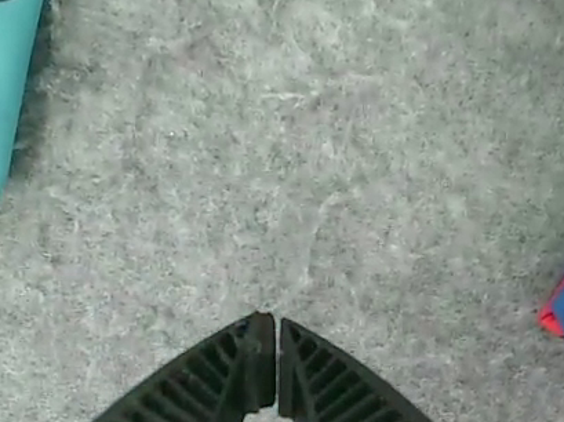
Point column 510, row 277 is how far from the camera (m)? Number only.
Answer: 0.240
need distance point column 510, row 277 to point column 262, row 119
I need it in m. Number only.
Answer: 0.115
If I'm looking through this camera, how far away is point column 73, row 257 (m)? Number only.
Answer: 0.244
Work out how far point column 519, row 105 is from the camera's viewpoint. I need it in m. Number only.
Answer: 0.222
